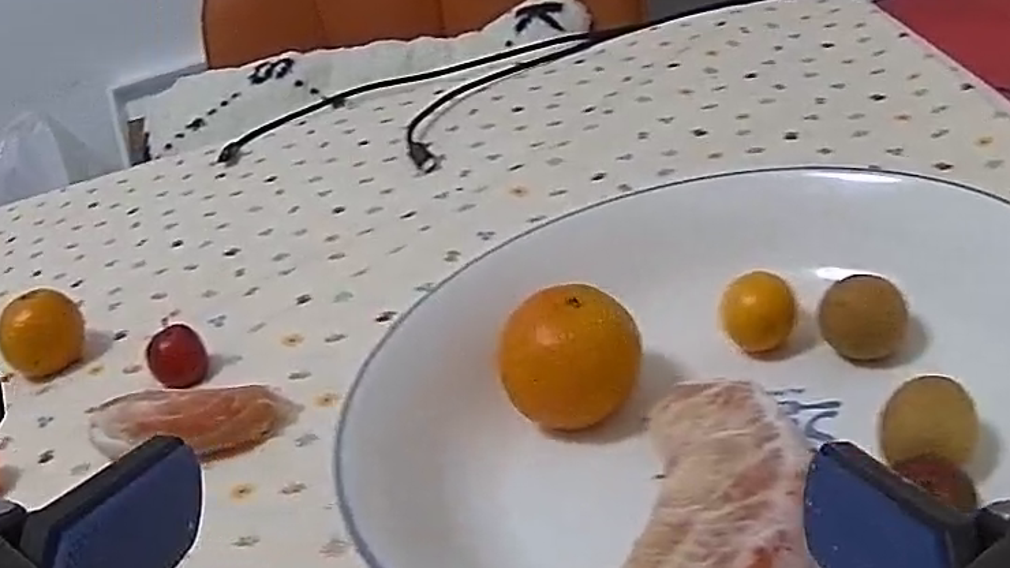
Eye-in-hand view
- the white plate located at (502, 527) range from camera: 26 centimetres
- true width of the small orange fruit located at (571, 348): 4 centimetres
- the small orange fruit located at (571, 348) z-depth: 28 centimetres
